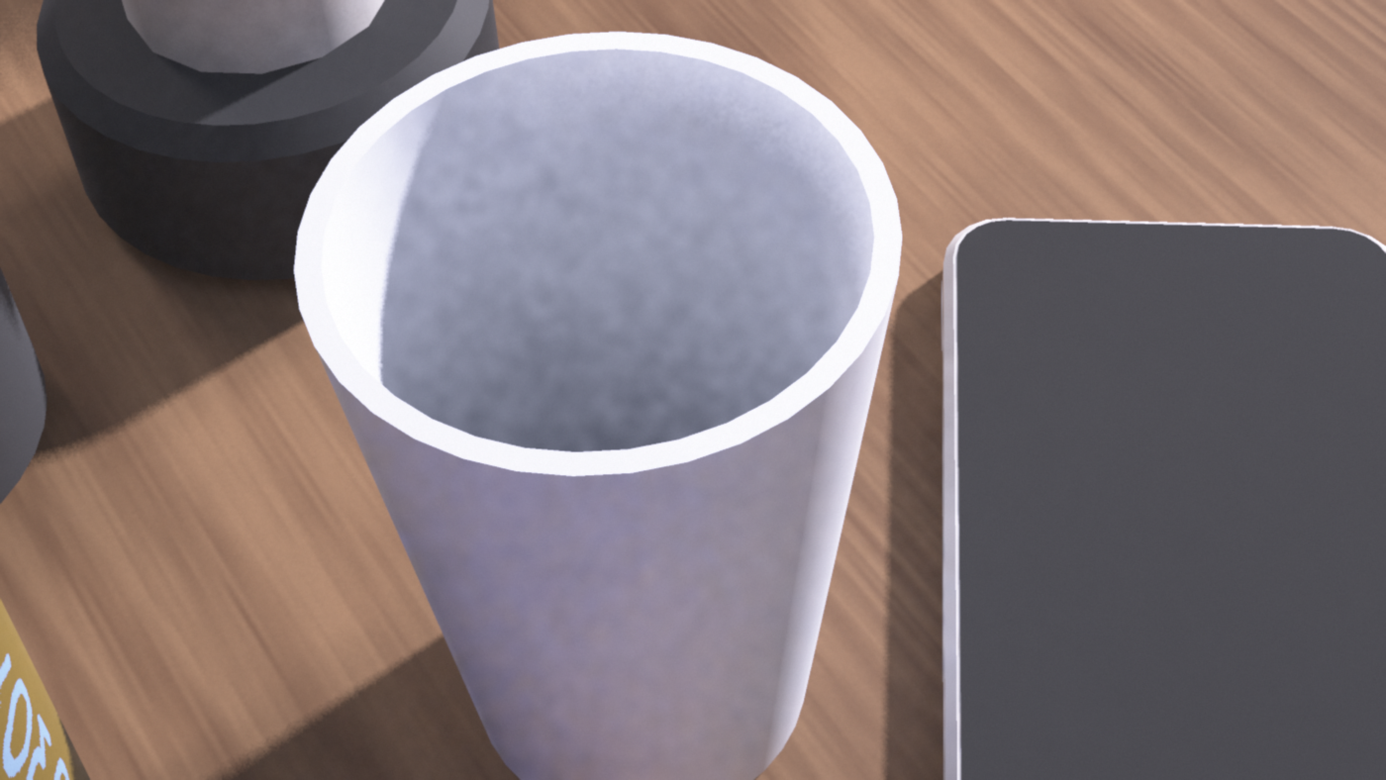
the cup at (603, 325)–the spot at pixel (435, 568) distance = 5.1 centimeters
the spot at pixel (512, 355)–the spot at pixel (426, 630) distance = 5.1 centimeters
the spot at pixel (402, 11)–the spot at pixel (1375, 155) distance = 16.6 centimeters
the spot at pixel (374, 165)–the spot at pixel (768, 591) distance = 6.7 centimeters
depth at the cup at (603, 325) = 29.2 centimeters
